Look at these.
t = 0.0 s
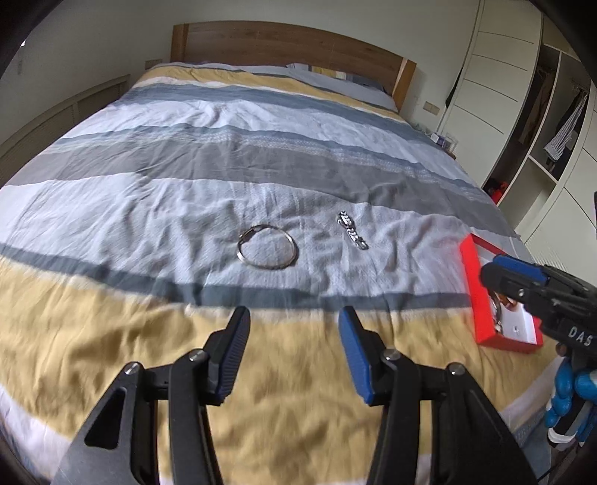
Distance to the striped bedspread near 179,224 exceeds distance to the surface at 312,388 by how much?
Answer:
8.1 cm.
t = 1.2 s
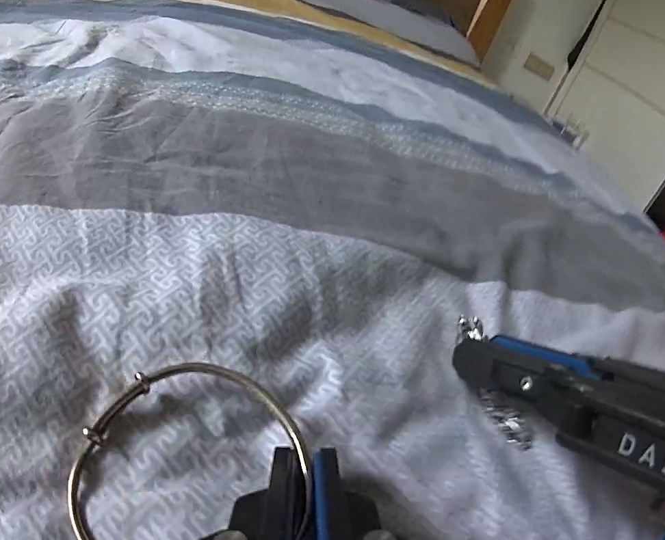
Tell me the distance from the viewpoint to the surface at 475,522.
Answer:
12.0 cm.
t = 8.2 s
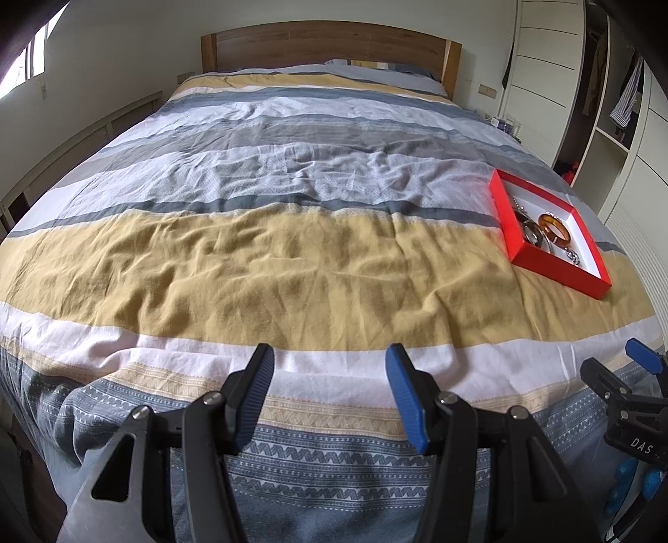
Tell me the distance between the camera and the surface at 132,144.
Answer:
51.3 cm.
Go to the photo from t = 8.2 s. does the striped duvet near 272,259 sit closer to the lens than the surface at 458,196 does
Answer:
Yes.
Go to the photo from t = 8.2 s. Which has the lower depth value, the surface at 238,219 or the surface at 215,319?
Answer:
The surface at 215,319.
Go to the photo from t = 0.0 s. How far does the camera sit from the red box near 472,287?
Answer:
28.4 cm.
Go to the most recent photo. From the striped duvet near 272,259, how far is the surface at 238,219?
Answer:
7.9 cm.
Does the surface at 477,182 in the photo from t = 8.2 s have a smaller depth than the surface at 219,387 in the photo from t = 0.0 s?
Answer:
No.
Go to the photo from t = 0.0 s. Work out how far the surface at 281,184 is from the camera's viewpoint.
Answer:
34.7 cm.
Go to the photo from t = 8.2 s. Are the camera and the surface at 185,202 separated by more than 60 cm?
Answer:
No.
